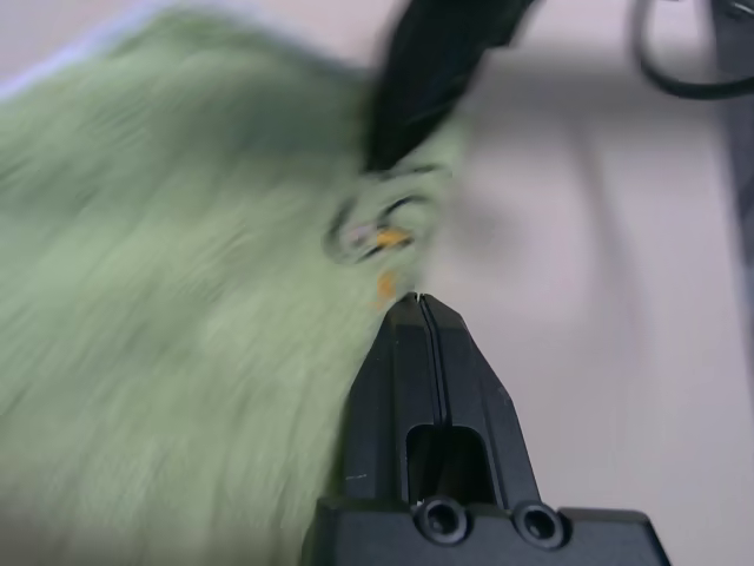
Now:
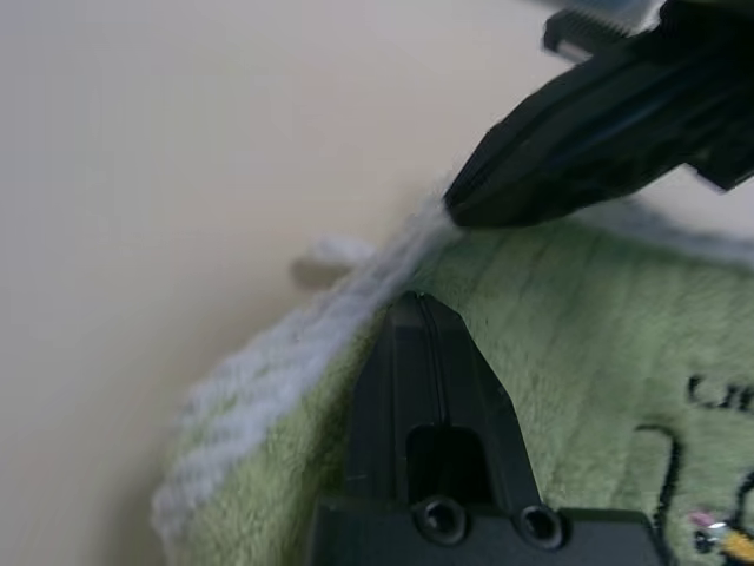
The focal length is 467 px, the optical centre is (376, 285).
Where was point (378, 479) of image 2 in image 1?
on the gripper
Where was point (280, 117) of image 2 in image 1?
out of view
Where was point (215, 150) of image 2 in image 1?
out of view
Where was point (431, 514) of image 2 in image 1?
on the gripper
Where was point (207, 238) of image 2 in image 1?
out of view
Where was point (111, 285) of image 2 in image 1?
out of view
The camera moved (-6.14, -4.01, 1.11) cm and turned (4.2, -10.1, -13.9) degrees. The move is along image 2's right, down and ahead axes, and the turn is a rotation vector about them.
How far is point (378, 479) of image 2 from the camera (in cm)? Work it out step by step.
Match in image 1: it moves with the camera, so can't triangulate
Depth by eye ≈ 7.2 cm
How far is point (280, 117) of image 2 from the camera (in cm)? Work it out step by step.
Match in image 1: out of view, so can't triangulate
Depth by eye ≈ 20.0 cm
